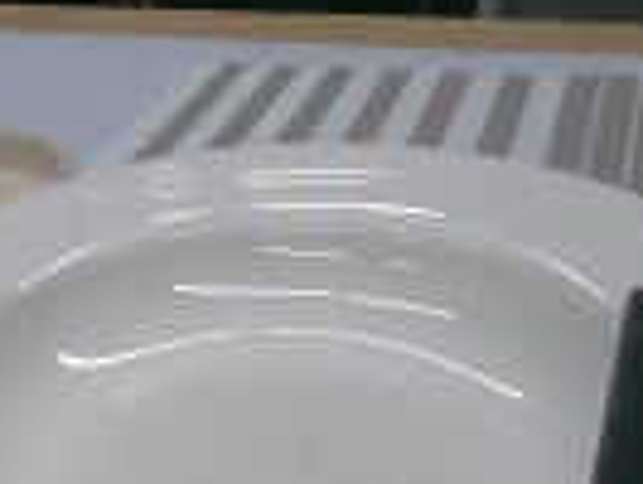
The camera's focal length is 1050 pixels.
Calculate the distance from the spot at pixel <16, 45> to the spot at pixel <74, 249>. Give it in millimeters.
Answer:
It comes to 256 mm.
For my depth test, please say which of the spot at pixel <142, 2> and the spot at pixel <147, 142> is the farther object.
Answer:
I think the spot at pixel <142, 2>.
Which is closer: the spot at pixel <50, 162>, the spot at pixel <21, 41>?
Answer:
Should be the spot at pixel <50, 162>.
From the camera's viewpoint, is the spot at pixel <74, 249> closer in than the spot at pixel <16, 45>? Reply YES or NO.
Answer:
YES
In the actual world, the spot at pixel <505, 254> is how far from the spot at pixel <142, 2>? Give it in millimeters.
Answer:
Just about 1865 mm.
In this picture, how far from the camera is the spot at pixel <505, 254>? Give it in millimeters.
Answer:
253 mm from the camera.
Please estimate how far the spot at pixel <21, 41> lies from the spot at pixel <50, 162>. Give it in millimeters.
Answer:
About 165 mm.
